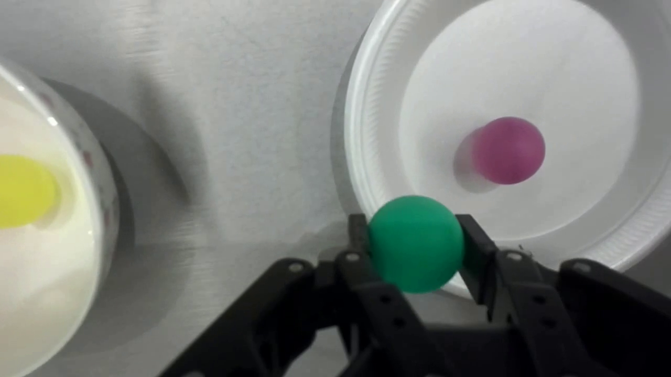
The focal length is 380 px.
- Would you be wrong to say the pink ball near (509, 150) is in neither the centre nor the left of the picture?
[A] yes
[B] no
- B
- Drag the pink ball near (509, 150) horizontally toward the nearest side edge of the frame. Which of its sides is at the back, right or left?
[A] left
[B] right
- A
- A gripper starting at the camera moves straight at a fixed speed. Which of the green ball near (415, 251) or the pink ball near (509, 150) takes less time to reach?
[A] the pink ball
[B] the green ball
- B
